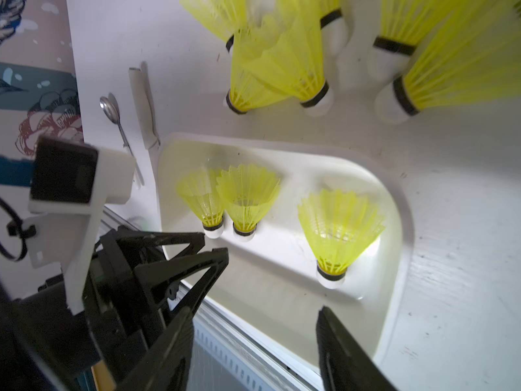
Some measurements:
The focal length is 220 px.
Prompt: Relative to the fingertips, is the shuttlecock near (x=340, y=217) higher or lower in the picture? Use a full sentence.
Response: The shuttlecock near (x=340, y=217) is higher in the picture.

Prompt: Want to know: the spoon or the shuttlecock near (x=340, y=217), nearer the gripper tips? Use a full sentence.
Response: Of the spoon and the shuttlecock near (x=340, y=217), the manipulator's fingertips sit nearer to the shuttlecock.

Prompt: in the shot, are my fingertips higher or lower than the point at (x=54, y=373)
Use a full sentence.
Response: In the shot, the fingertips appear higher than the point at (x=54, y=373).

